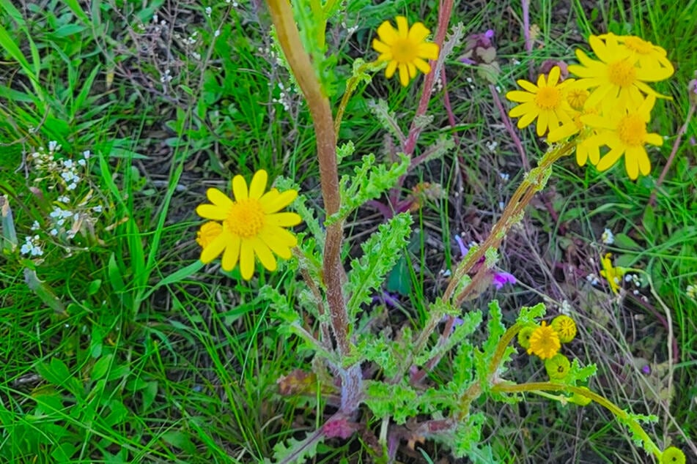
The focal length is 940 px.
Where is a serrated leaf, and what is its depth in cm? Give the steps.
Pixel: (376, 260)
Edge pixels: (348, 311), (405, 213)
Apparent size = √((405 − 348)² + (311 − 213)²) = 113 px
True size ≈ 3.2 cm
Depth = focal length × true size ÷ apparent size = 940 × 3.2 ÷ 113 = 26.6 cm
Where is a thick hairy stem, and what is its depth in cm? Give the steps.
Pixel: (509, 216)
Edge pixels: (444, 299), (572, 141)
Apparent size = √((572 − 444)² + (299 − 141)²) = 203 px
True size ≈ 5.3 cm
Depth = focal length × true size ÷ apparent size = 940 × 5.3 ÷ 203 = 24.5 cm
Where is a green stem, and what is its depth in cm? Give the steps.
Pixel: (588, 395)
Edge pixels: (494, 385), (661, 452)
Apparent size = √((661 − 494)² + (452 − 385)²) = 180 px
True size ≈ 4.7 cm
Depth = focal length × true size ÷ apparent size = 940 × 4.7 ÷ 180 = 24.5 cm
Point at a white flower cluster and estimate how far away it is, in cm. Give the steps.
Pixel: (65, 198)
Edge pixels: (59, 241), (61, 147)
Apparent size = √((61 − 59)² + (241 − 147)²) = 94 px
True size ≈ 3.3 cm
Depth = focal length × true size ÷ apparent size = 940 × 3.3 ÷ 94 = 33.0 cm
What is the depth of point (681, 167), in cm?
38.0
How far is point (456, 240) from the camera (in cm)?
37.3
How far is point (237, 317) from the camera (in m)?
0.35
